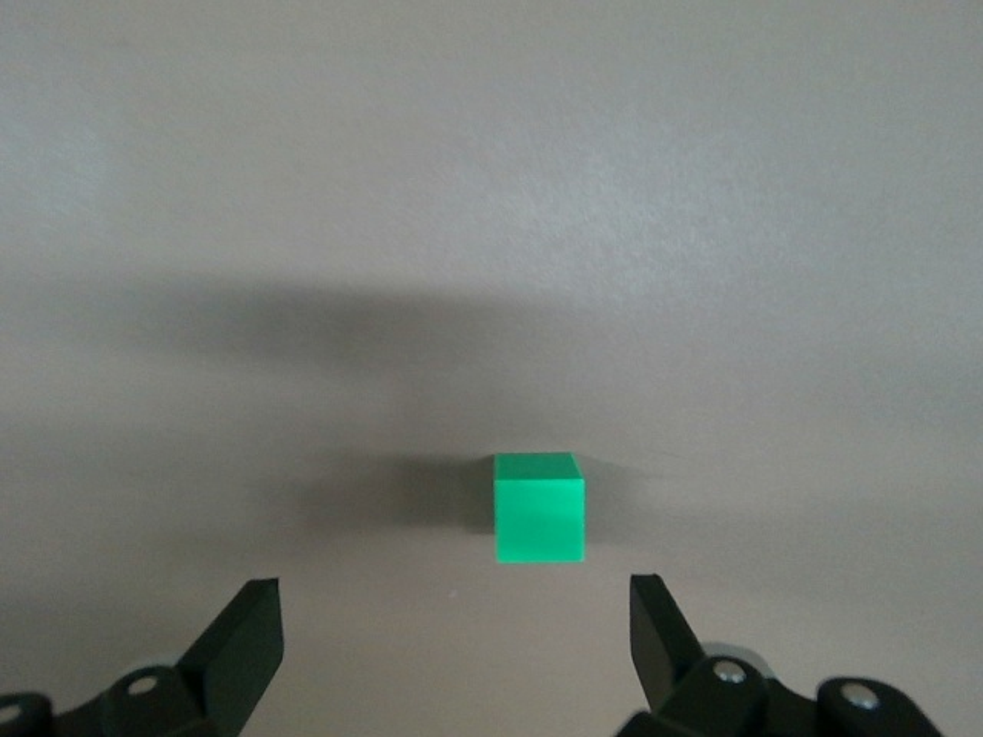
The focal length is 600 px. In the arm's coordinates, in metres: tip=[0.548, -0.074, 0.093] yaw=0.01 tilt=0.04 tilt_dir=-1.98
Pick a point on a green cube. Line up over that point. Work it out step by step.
Green cube: pixel (541, 492)
Where the gripper would land: (471, 477)
Error right in the image ≈ 0.028 m
Error up in the image ≈ 0.006 m (measured parallel to the ground, though from here the point appears below the landing spot)
Image right, in the arm's axes = (cos(yaw), sin(yaw)) = (cos(0.01), sin(0.01)) = (1.000, 0.010)
Image up, in the arm's axes = (-sin(yaw), cos(yaw)) = (-0.010, 1.000)
Move = error right × image right + error up × image up = 0.028 × (1.000, 0.010) + 0.006 × (-0.010, 1.000) = (0.028, 0.006) m
Goal = tip + move = (0.548, -0.074) + (0.028, 0.006) = (0.576, -0.068) m
Length of the move = √(0.028² + 0.006²) = 0.029 m
Lined up before moving (within 0.02 m)? 0.029 ≥ 0.02, so no
